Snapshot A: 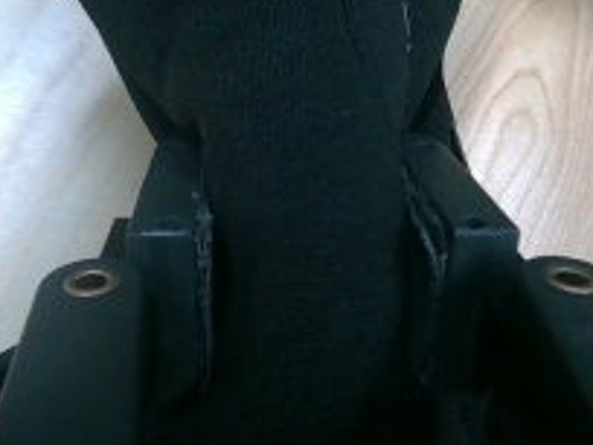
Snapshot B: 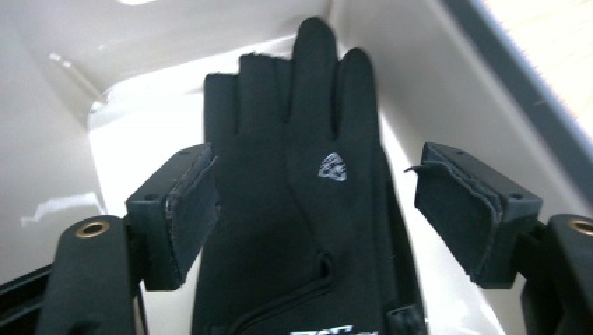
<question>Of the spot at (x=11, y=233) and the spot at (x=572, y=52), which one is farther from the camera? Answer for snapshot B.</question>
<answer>The spot at (x=572, y=52).</answer>
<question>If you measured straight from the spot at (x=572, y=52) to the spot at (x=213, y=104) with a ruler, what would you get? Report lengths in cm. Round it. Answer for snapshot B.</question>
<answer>About 28 cm apart.</answer>
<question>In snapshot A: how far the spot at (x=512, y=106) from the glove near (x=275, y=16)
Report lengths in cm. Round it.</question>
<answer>11 cm or so.</answer>
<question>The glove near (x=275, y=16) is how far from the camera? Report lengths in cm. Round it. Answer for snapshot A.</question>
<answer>8 cm.</answer>
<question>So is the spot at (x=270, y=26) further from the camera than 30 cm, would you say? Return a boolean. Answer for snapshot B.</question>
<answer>False</answer>
